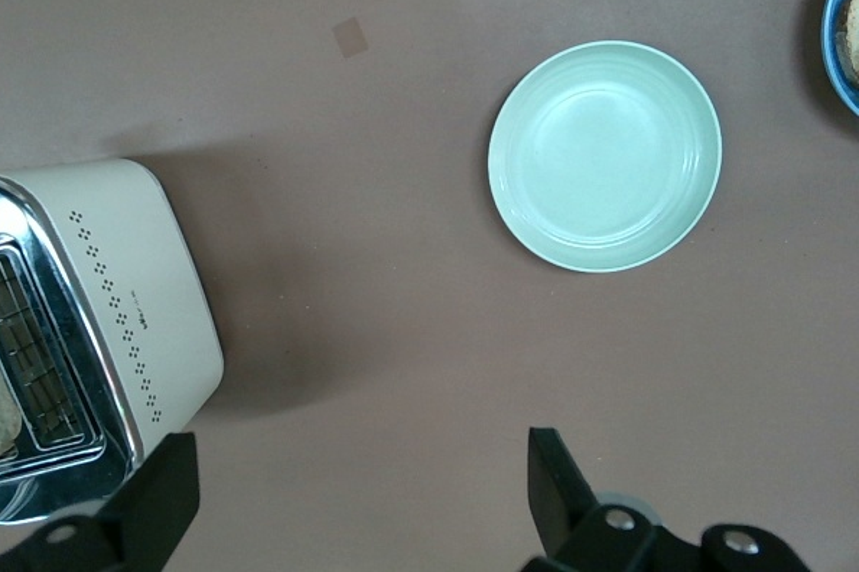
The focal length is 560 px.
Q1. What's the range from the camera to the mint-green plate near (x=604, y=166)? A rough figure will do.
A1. 50 cm

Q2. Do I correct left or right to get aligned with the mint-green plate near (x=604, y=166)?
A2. Right

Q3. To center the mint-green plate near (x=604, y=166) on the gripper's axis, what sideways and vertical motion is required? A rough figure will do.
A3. Right 19 cm, up 9 cm

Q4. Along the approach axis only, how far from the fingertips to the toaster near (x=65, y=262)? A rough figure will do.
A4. 21 cm

